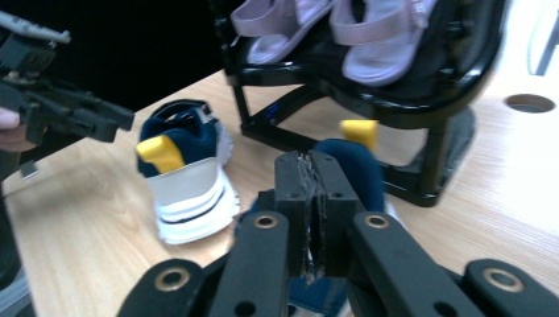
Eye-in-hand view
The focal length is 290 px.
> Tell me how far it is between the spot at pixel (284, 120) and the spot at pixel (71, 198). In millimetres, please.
300 millimetres
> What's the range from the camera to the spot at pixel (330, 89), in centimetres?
25.6 centimetres
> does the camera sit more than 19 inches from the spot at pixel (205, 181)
no
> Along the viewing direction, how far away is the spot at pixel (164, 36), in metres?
1.003 metres
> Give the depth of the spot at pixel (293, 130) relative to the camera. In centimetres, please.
40.1 centimetres
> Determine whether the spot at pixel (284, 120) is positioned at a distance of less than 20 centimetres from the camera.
no
